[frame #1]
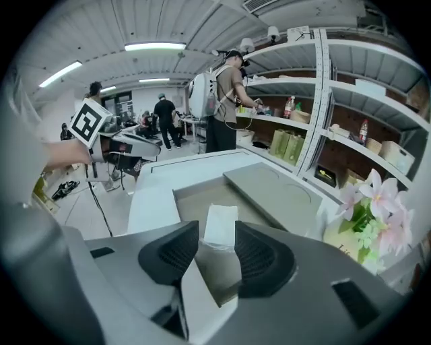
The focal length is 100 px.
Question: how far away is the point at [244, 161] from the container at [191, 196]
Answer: 315 millimetres

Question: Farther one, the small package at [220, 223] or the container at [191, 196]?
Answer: The container

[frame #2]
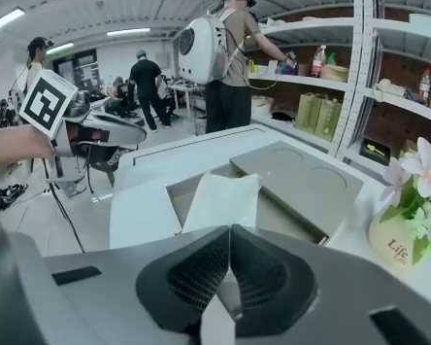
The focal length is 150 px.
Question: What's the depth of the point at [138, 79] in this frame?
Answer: 2136 millimetres

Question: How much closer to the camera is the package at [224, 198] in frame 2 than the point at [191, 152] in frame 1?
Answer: 2527 millimetres

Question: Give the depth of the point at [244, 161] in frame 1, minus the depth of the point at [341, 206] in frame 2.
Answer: 293 millimetres

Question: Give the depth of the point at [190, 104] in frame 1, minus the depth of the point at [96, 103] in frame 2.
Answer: -1583 millimetres

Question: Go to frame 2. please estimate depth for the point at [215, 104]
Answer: 1088 millimetres

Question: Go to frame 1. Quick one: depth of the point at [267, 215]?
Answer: 186 millimetres

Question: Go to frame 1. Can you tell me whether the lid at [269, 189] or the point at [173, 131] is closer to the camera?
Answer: The lid at [269, 189]

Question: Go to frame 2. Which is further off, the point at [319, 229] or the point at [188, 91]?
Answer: The point at [188, 91]

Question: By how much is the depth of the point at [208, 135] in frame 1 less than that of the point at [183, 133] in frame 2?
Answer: 1498 millimetres

